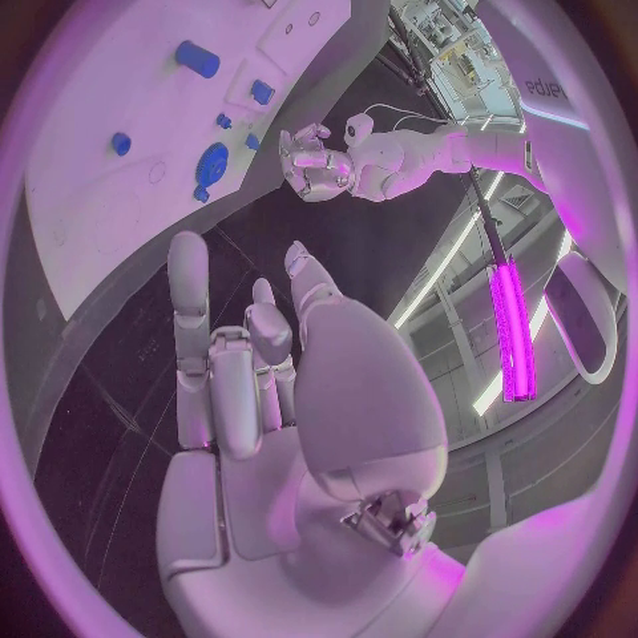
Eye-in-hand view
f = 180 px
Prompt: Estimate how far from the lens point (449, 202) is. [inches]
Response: approximately 41.9 inches

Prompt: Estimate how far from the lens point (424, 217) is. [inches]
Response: approximately 42.7 inches

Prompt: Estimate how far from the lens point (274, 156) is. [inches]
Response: approximately 16.6 inches

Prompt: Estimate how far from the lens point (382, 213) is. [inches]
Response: approximately 40.9 inches

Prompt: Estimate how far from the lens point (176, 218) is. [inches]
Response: approximately 8.5 inches

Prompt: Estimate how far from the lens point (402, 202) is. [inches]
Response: approximately 40.2 inches

